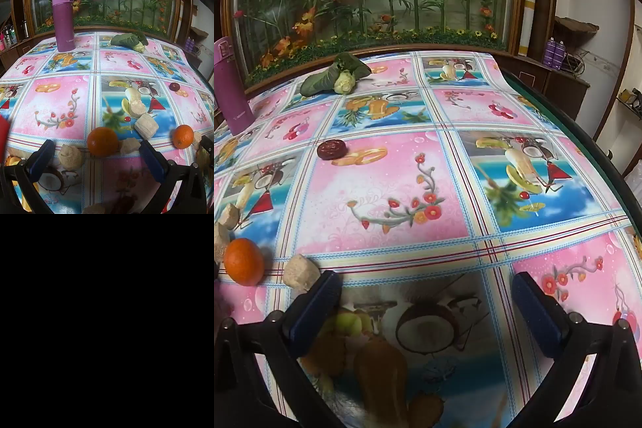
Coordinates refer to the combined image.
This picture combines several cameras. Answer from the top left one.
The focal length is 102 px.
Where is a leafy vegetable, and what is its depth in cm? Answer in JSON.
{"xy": [129, 40], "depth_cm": 27.8}
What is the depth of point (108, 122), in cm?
13.1
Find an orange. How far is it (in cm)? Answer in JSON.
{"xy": [102, 141], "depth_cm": 9.1}
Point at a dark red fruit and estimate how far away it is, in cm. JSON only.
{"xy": [174, 86], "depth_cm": 16.4}
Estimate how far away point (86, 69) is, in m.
0.206
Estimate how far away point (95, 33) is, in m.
0.356
